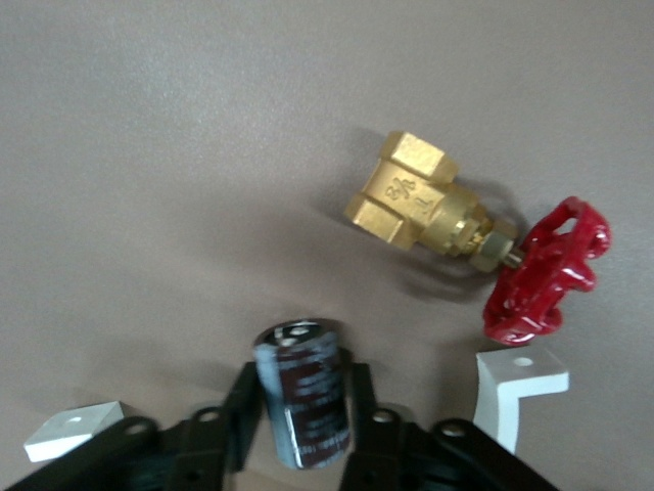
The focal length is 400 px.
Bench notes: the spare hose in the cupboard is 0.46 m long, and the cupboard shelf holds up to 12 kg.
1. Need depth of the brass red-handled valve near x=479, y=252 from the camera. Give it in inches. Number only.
5.0
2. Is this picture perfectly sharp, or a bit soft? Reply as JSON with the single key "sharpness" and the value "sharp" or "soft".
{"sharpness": "soft"}
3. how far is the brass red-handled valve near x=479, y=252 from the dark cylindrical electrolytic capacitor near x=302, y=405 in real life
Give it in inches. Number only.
3.1
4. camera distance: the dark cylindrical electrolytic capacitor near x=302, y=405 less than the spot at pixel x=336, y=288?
Yes.
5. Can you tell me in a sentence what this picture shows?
A brass valve with a red handwheel lies on a plain greyish surface, while a dark cylindrical capacitor sits between the black fingers of a gripper at the bottom.
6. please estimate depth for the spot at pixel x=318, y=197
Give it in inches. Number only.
5.9
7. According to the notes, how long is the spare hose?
The spare hose is 0.46 m long.
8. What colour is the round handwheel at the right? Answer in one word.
Red
